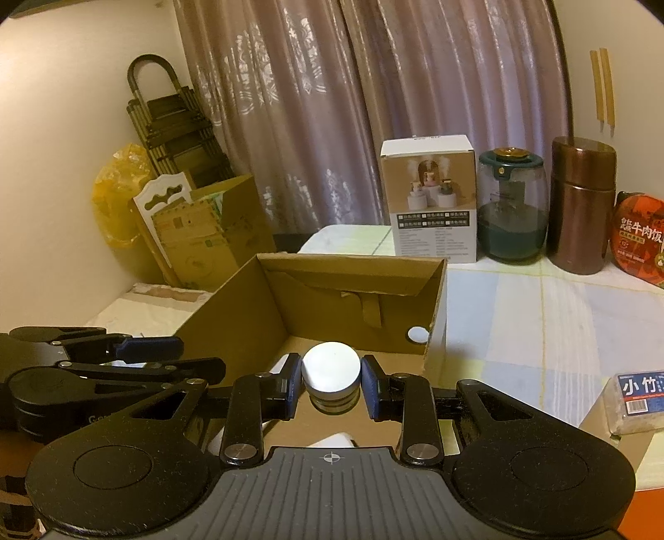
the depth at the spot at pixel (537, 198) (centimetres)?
36.1 centimetres, roughly.
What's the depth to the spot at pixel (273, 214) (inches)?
Its depth is about 71.2 inches.
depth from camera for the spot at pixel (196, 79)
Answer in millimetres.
The camera is 1445 millimetres from the spot at pixel (196, 79).
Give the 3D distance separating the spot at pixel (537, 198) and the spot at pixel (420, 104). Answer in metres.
Close to 0.971 metres.
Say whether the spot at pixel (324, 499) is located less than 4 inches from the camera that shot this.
yep
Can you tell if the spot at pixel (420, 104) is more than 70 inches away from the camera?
nope
